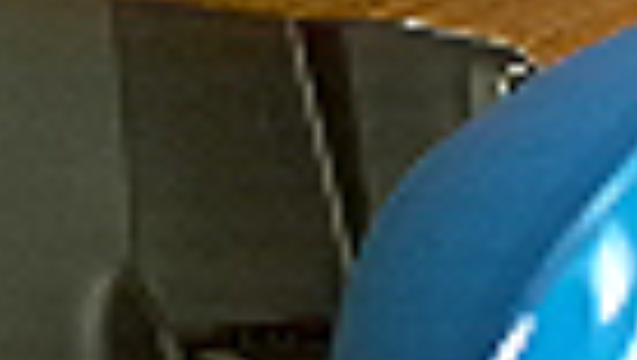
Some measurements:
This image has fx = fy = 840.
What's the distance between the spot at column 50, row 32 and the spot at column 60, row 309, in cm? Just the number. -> 17.3
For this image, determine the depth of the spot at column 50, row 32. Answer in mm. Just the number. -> 504
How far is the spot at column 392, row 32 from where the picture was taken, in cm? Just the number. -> 68.0
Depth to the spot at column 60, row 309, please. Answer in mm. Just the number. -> 458
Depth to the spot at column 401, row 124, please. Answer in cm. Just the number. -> 66.3
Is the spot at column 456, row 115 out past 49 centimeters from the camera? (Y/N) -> Y
